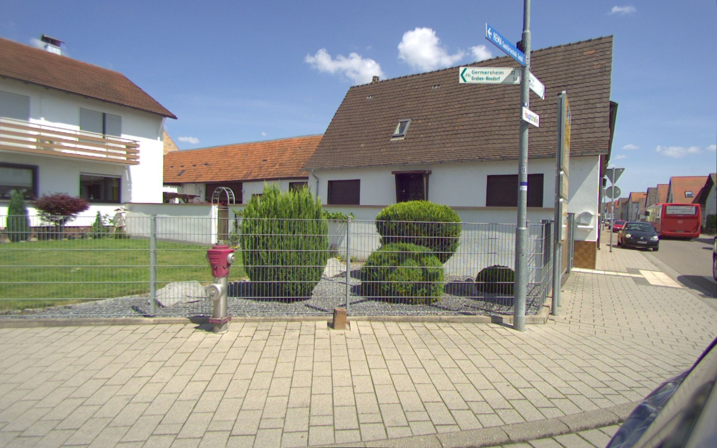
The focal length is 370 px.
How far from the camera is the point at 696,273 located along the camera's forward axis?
1070cm

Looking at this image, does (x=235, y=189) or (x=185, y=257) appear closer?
(x=185, y=257)

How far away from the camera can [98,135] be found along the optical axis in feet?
56.7

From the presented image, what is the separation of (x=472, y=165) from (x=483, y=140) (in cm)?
109

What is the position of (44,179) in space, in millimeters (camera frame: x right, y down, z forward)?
(-12978, -1628, 15547)

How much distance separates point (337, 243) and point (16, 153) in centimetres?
1386

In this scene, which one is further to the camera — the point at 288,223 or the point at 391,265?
the point at 288,223

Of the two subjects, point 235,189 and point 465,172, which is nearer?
point 465,172

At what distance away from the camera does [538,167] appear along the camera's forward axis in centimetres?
1205

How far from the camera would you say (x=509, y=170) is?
1259 cm

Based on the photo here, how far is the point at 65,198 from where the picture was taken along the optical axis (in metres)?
14.6

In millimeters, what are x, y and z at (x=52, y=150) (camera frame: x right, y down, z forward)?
(-12658, -2791, 15556)

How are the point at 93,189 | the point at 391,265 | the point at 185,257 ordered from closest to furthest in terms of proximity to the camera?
the point at 391,265, the point at 185,257, the point at 93,189

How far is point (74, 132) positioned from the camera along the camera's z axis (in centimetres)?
1632

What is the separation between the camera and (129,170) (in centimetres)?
1838

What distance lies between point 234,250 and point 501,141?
36.9ft

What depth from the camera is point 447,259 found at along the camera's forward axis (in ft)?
24.8

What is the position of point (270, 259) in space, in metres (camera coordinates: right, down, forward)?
(-1.24, 0.56, 5.47)

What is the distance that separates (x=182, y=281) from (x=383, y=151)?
37.2 ft

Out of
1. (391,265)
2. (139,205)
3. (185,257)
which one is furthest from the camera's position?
(139,205)

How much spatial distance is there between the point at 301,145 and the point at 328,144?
236 inches

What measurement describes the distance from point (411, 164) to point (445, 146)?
1.43 metres

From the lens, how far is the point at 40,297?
552 cm
